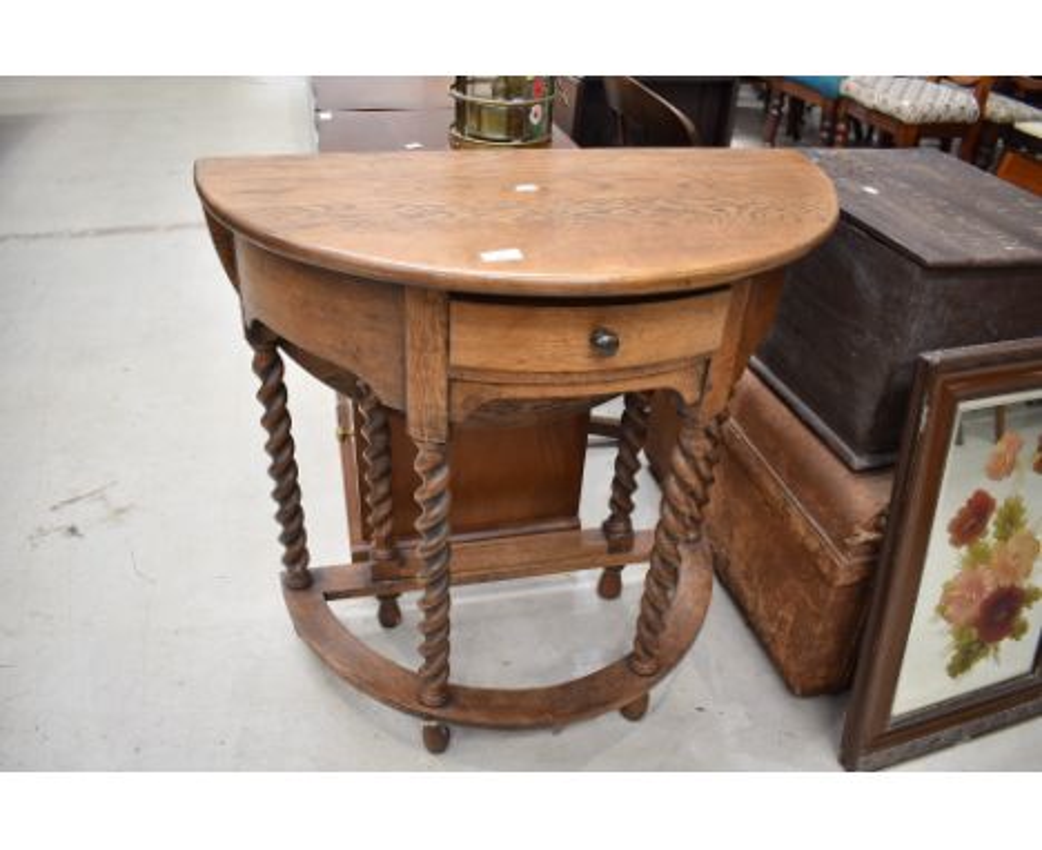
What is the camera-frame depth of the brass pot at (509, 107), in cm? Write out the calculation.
Edges: (453, 111), (553, 111)
Actual span parallel to the image plane ≈ 19.5 cm
Apparent span = 553 - 453 = 100 px
Focal length ≈ 870 px
Depth = focal length · actual span / apparent span = 870 · 19.5 / 100 = 169.7 cm
